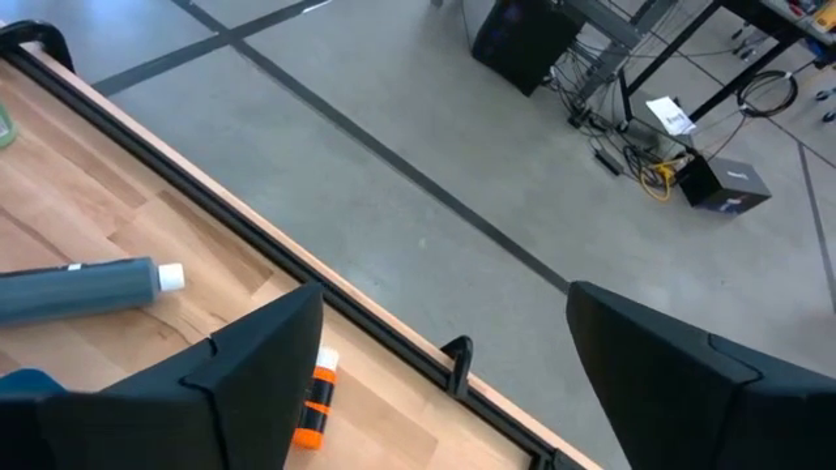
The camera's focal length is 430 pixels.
three-part end effector move to the orange bottle at (308, 435)	4.6 in left, 11.1 in down, 8.9 in forward
